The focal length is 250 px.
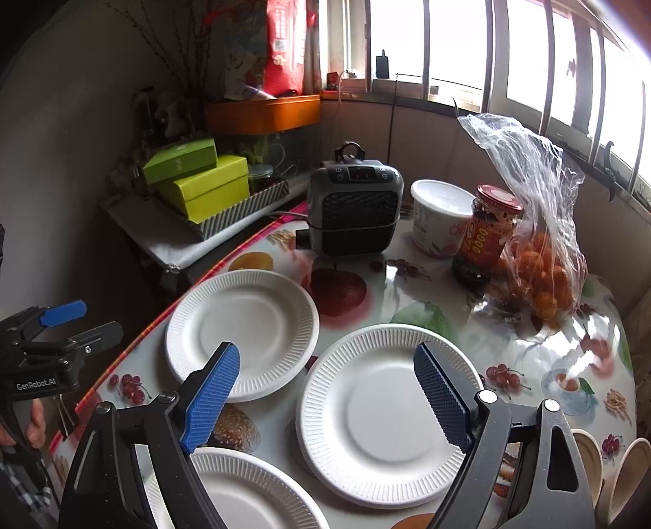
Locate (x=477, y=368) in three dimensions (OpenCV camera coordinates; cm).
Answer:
(16.5, 9.9, 22.3)

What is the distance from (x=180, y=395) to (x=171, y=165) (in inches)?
17.44

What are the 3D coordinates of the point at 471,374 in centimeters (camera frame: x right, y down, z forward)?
(14.3, 9.5, 20.1)

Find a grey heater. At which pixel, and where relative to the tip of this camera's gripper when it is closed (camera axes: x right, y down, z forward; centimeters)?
(351, 212), offset (3.0, -11.3, 15.9)

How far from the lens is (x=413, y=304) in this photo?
293 millimetres

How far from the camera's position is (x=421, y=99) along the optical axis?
0.423 metres

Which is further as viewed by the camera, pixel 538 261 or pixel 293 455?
pixel 538 261

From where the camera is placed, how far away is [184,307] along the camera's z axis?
10.58 inches

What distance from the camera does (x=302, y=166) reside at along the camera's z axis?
62.2 centimetres

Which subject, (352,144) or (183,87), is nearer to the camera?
(352,144)

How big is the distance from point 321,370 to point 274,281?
13.8 centimetres

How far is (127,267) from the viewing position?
0.823m

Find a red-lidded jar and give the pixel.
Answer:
(486, 236)

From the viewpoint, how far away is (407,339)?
9.18 inches

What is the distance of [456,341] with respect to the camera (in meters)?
0.250

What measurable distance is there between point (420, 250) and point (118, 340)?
39.7cm

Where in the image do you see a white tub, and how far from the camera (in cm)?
(438,217), 31.4 cm

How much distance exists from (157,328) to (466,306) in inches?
15.75

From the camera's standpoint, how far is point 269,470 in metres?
0.150

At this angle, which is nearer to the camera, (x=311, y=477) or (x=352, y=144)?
(x=311, y=477)
